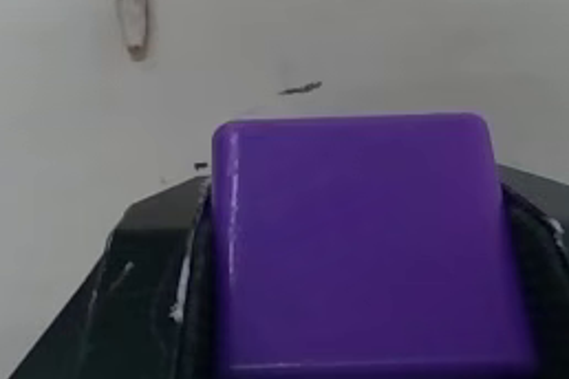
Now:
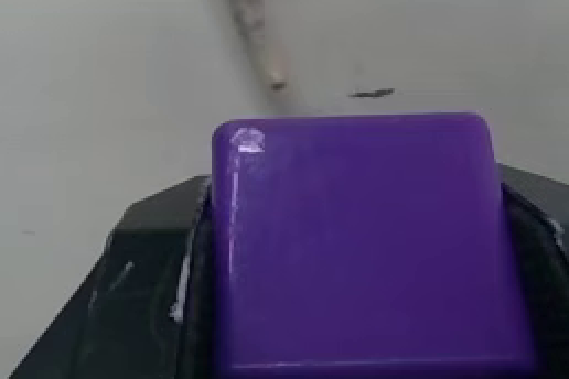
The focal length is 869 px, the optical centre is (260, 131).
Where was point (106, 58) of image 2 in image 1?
[37, 80]
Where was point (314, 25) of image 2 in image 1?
[240, 27]
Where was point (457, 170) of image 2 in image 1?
on the gripper
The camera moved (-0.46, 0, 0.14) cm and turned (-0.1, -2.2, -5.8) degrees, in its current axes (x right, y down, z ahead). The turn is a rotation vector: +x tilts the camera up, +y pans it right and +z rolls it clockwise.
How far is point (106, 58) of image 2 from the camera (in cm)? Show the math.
In image 1: (37, 80)
Lens distortion: small
Corrected for the turn = (37, 80) rotated by (0.1, 2.2, 5.8) degrees = (78, 59)
Disparity in x = 78 - 106 = -28 px
Pixels from centre = 78 - 260 = -182 px
Depth = (focal length * move right - pixels from centre * move ahead) / disparity = (869 * (-0.46) - (-182) * 0.14) / (-28) = (-399.74 - (-25.48)) / (-28) = -374.26 / (-28) = 13.4 cm
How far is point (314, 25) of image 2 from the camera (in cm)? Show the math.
In image 1: (240, 27)
Lens distortion: small
Corrected for the turn = (240, 27) rotated by (0.1, 2.2, 5.8) degrees = (284, 26)
Disparity in x = 284 - 314 = -30 px
Pixels from centre = 284 - 260 = 24 px
Depth = (focal length * move right - pixels from centre * move ahead) / disparity = (869 * (-0.46) - 24 * 0.14) / (-30) = (-399.74 - 3.36) / (-30) = -403.1 / (-30) = 13.4 cm
